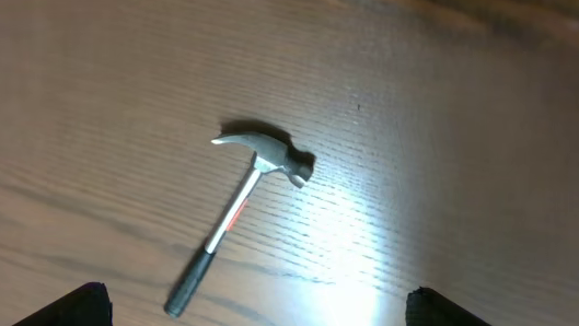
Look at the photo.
Only counting the approach direction, the hammer seen at <275, 158> is forward of the fingertip plane by 13.9 cm.
In the photo, the hammer seen at <275, 158> is found to the right of the gripper.
